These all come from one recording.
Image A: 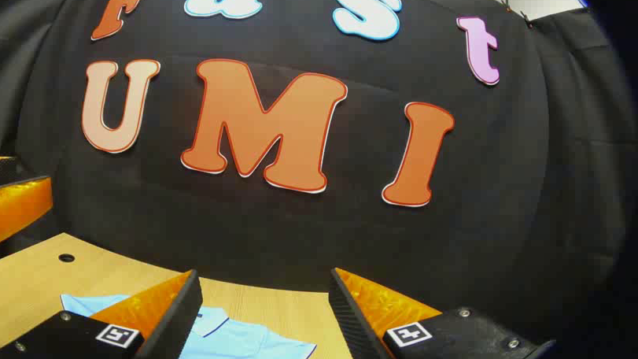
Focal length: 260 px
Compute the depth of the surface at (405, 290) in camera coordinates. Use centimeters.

about 72.7 centimetres

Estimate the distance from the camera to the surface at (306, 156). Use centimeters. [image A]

about 56.9 centimetres

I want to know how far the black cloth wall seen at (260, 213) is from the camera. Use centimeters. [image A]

about 58.7 centimetres

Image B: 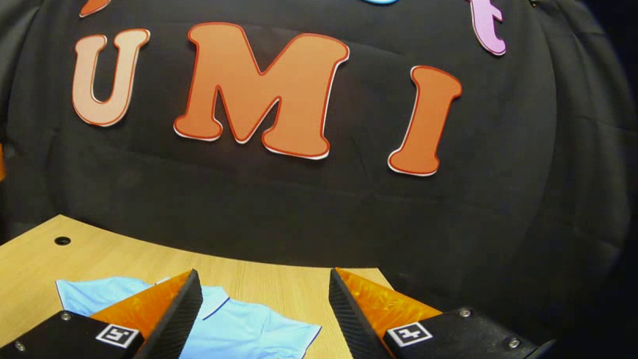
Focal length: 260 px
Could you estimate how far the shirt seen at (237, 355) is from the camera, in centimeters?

about 31.1 centimetres

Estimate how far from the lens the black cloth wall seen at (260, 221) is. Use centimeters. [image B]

about 59.5 centimetres

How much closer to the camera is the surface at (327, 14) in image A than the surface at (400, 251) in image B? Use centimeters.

17.3 centimetres

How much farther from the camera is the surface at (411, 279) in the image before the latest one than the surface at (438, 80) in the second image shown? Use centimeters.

17.8 centimetres

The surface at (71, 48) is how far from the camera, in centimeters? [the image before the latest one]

about 37.7 centimetres

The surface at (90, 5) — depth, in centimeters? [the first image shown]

about 36.5 centimetres

